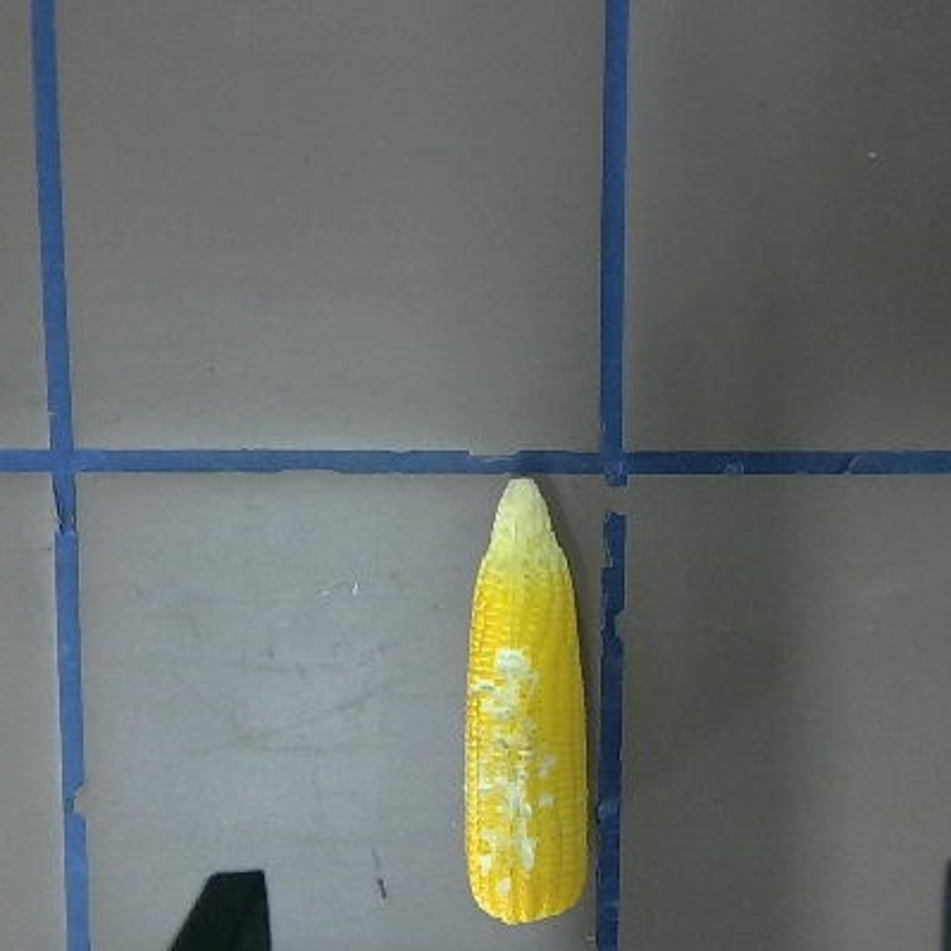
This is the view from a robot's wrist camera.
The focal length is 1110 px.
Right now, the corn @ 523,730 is 0.29 meters from the gripper tips.
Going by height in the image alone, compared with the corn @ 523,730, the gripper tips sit lower.
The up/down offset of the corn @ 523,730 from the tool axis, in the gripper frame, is 0.07 meters down.
